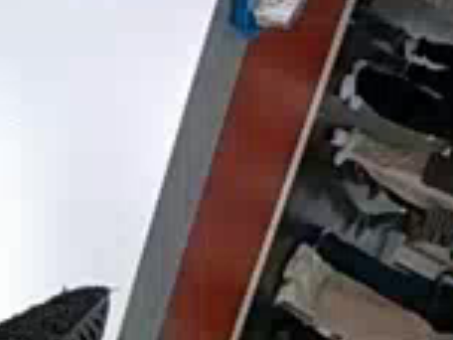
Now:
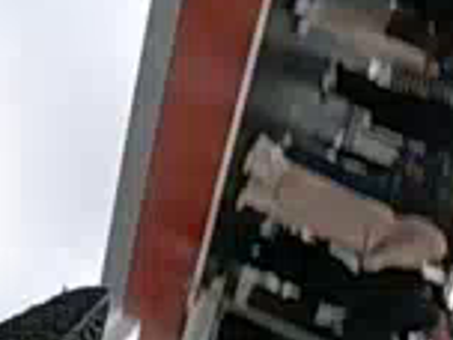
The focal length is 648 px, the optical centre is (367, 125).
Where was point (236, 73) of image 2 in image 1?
[269, 203]
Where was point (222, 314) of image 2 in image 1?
out of view
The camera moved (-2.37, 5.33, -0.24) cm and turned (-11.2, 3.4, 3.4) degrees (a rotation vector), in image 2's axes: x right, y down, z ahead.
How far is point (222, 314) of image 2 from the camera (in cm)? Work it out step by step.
Match in image 1: out of view, so can't triangulate
Depth ≈ 474.3 cm
